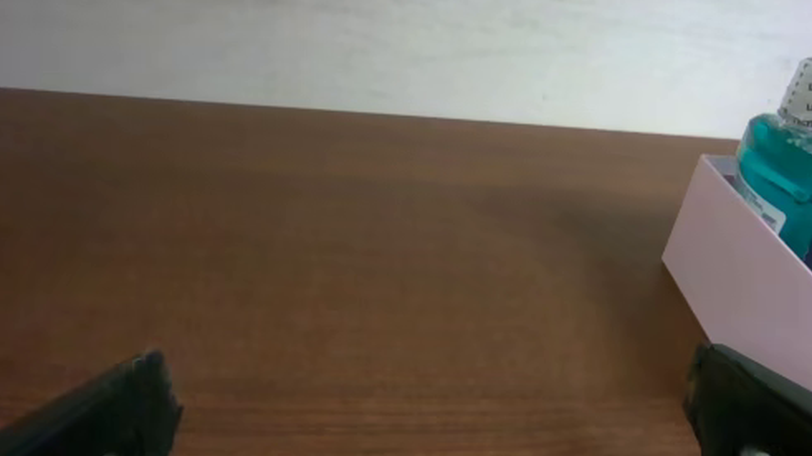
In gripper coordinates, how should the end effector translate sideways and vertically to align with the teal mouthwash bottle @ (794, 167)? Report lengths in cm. Right by 20.1 centimetres; down by 5.1 centimetres.
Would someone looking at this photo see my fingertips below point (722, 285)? Yes.
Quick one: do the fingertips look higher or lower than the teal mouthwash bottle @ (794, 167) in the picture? Lower.
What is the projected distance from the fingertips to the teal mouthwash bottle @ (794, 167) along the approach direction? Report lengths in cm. 20.5 centimetres.
